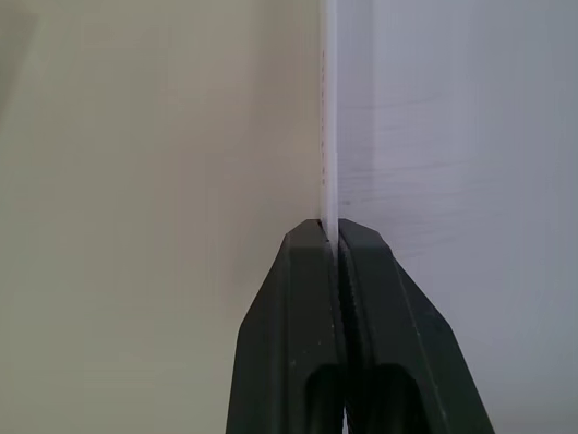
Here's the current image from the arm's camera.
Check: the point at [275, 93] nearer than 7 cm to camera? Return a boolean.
False
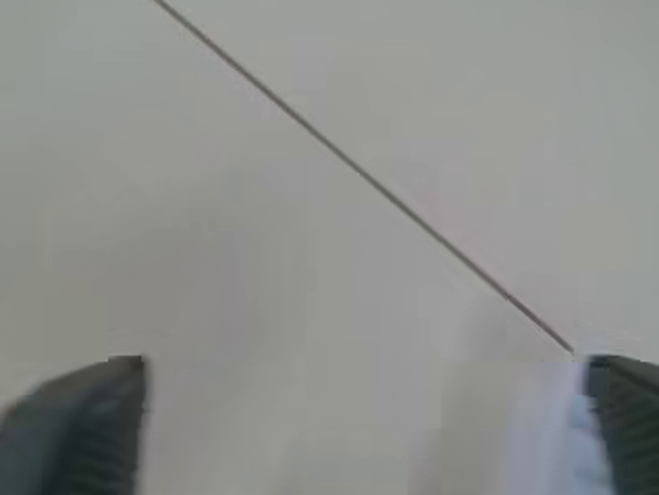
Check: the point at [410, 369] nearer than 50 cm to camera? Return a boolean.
True
